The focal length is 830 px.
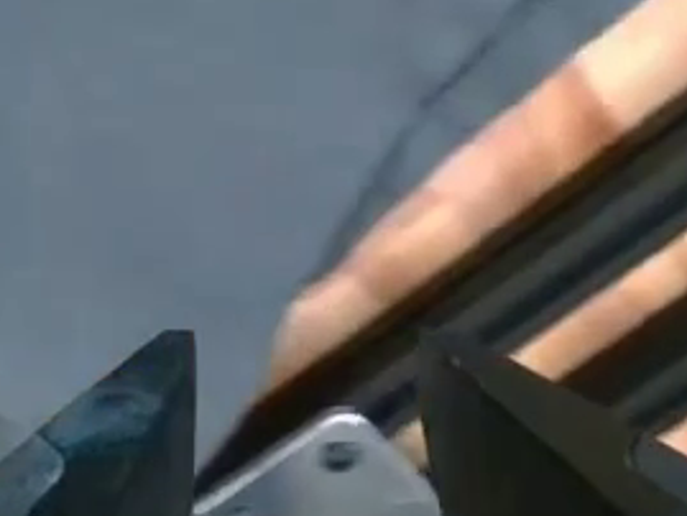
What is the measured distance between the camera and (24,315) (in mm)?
200

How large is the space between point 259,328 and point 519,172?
78 millimetres

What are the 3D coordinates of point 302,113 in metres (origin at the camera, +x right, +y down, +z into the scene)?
(-0.010, -0.034, 0.194)

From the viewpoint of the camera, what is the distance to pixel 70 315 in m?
0.204

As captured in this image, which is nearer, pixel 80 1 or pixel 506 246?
pixel 80 1

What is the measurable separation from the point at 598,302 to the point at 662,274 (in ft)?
0.062

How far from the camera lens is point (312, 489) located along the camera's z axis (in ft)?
0.711

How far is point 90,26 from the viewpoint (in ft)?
0.563

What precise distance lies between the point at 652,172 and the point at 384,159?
0.064 metres

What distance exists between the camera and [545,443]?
0.076 metres

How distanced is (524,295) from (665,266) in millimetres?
48

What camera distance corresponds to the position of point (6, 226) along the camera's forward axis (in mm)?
188

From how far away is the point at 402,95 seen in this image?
0.198 meters

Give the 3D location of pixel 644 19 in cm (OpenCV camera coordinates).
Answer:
(7.1, -5.7, 20.5)

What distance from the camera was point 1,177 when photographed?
0.598ft

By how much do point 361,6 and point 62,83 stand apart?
0.069 metres

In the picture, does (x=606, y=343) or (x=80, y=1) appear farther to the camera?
(x=606, y=343)

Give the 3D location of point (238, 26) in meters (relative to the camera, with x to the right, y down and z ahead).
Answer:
(-0.024, -0.052, 0.180)

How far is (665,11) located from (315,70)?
85 mm

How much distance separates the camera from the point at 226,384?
225 mm
